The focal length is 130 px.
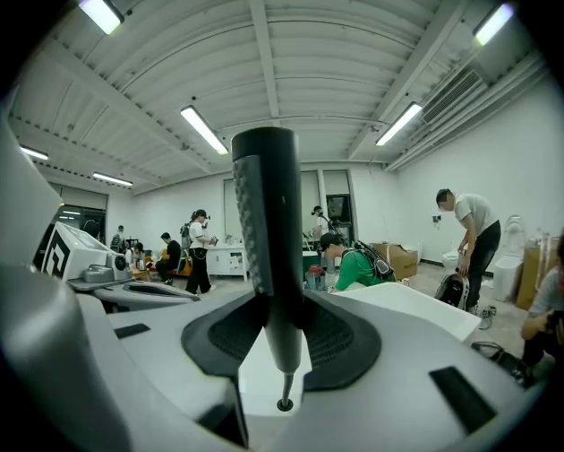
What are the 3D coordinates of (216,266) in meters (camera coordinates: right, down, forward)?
(-1.540, 0.957, 2.920)

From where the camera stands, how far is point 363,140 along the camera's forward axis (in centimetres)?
221.9

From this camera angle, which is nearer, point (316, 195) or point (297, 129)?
point (297, 129)

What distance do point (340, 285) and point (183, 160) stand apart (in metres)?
4.058

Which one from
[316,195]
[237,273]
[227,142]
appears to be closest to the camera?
[227,142]

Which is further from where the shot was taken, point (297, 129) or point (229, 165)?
point (229, 165)

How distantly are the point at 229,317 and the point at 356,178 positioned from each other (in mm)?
3995

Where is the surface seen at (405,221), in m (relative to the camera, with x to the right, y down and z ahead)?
(3.406, -0.099, 2.963)

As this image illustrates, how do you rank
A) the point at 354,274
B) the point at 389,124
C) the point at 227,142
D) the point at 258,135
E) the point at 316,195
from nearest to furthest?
the point at 258,135
the point at 354,274
the point at 389,124
the point at 227,142
the point at 316,195

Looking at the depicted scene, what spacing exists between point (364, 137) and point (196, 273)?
13.479 feet

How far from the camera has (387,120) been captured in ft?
5.645

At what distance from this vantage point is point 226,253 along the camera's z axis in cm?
290.9

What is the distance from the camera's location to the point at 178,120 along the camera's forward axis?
1566 mm

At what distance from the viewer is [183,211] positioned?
3531 millimetres

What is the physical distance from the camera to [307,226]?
351.8 cm

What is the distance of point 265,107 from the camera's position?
5.505 ft

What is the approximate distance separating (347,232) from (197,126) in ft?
13.107

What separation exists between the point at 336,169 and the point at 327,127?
1.357 m

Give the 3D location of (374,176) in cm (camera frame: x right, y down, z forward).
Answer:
(257.5, -137.8, 318.5)

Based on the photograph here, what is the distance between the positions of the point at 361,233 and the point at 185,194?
510.9 centimetres

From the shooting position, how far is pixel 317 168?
3381 millimetres

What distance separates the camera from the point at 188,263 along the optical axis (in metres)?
2.918

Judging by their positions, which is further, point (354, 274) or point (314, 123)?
point (314, 123)
